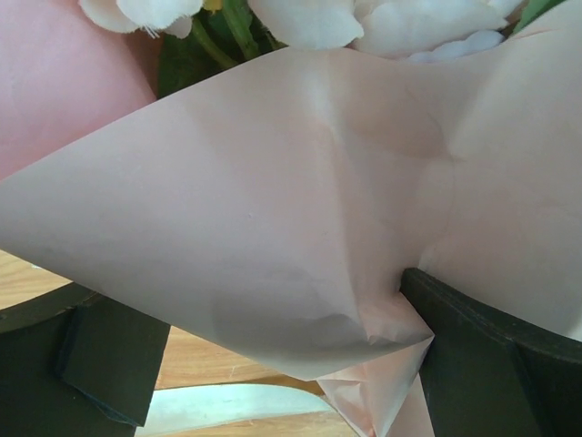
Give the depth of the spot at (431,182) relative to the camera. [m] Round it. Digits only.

0.12

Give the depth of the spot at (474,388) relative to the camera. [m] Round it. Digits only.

0.09

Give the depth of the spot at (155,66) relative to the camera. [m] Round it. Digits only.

0.12

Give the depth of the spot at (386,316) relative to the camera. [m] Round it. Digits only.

0.12

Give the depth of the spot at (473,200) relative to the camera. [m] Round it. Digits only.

0.12

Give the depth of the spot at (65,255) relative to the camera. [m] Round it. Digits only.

0.09

